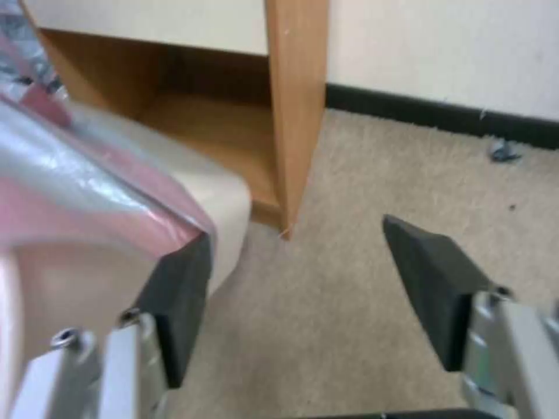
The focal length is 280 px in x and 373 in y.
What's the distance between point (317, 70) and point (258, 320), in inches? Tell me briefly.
Point (317, 70) and point (258, 320) sit about 15.0 inches from each other.

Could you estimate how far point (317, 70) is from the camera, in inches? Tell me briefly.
Judging by eye, point (317, 70) is 22.4 inches from the camera.

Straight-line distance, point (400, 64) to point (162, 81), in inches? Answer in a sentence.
Taking depth into account, point (400, 64) and point (162, 81) are 22.6 inches apart.

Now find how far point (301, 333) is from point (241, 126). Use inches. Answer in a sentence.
Taking depth into account, point (241, 126) and point (301, 333) are 13.7 inches apart.

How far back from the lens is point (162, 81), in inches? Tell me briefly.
The camera is separated from point (162, 81) by 27.8 inches.

